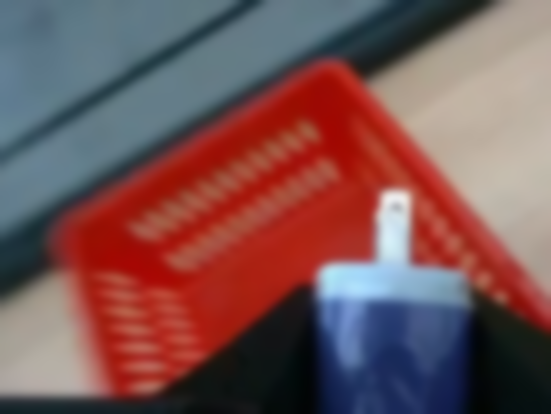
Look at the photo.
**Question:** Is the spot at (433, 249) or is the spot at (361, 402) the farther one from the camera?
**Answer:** The spot at (433, 249)

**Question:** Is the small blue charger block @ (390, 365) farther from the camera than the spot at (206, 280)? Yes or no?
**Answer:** No

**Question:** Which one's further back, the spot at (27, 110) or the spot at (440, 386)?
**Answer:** The spot at (27, 110)

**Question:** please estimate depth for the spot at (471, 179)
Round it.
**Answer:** 19 centimeters

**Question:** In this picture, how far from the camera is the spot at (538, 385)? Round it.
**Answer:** 6 centimeters

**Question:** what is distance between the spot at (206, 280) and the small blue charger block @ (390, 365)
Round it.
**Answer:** 14 centimeters

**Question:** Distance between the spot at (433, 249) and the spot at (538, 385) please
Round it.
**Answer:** 9 centimeters

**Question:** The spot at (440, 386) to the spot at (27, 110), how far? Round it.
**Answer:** 180 centimeters

